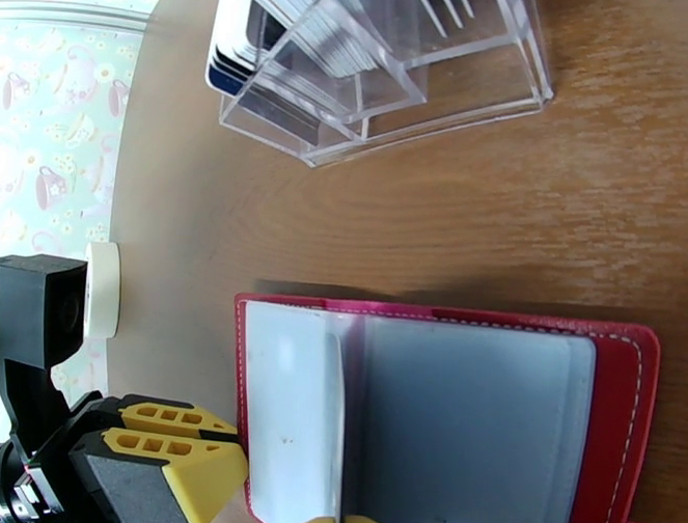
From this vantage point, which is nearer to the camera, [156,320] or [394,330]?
[394,330]

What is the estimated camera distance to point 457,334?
95 millimetres

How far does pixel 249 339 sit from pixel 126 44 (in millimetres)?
646

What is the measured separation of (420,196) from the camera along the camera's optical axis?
4.76 inches

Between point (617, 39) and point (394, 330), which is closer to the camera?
point (617, 39)

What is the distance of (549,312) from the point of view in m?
0.088

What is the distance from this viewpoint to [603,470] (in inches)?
2.69

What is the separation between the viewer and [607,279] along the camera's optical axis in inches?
3.08

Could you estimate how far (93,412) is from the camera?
162mm

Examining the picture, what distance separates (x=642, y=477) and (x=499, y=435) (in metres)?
0.035

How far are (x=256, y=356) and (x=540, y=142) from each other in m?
0.124

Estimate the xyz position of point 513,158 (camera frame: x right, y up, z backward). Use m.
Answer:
(0.041, 0.026, -0.098)

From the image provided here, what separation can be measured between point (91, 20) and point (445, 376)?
0.728m

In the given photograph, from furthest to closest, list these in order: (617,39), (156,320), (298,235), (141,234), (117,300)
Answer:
(117,300), (141,234), (156,320), (298,235), (617,39)

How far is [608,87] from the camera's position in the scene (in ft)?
0.257

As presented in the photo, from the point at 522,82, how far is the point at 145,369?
1.174ft

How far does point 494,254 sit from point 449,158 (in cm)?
3.0

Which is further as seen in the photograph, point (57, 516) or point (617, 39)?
point (57, 516)

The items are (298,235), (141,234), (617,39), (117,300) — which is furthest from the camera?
(117,300)

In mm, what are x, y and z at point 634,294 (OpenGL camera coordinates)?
(59, -5, -73)

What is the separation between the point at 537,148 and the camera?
93mm

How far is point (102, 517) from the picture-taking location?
0.464ft

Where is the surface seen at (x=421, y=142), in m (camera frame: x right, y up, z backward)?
(0.022, 0.035, -0.122)
